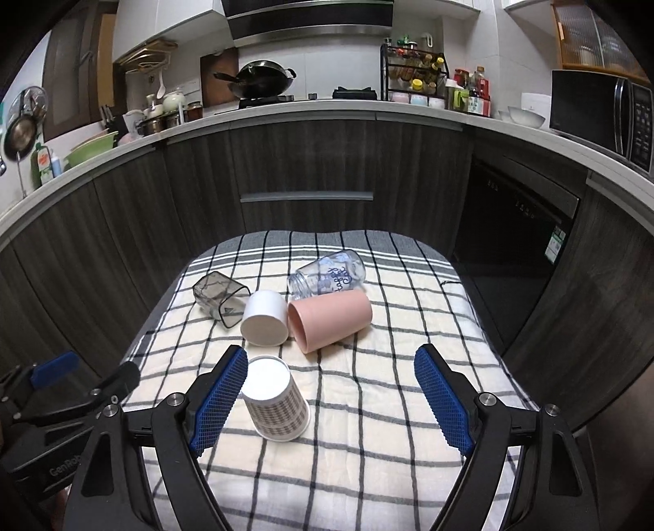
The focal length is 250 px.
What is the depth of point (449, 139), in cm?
81.9
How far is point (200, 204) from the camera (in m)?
1.075
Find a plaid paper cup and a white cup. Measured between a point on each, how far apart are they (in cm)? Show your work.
Plaid paper cup: at (276, 398), depth ≈ 20.2 cm
White cup: at (266, 319), depth ≈ 32.7 cm
Offset across the image ≈ 6.6 cm
Depth offset = 32.7 − 20.2 = 12.5 cm
Total distance = √(offset across the image² + depth offset²) = √(6.6² + 12.5²) = 14.1 cm
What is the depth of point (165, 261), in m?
1.044
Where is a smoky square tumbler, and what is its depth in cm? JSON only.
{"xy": [220, 297], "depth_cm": 36.6}
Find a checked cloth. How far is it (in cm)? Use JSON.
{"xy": [368, 408], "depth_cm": 28.0}
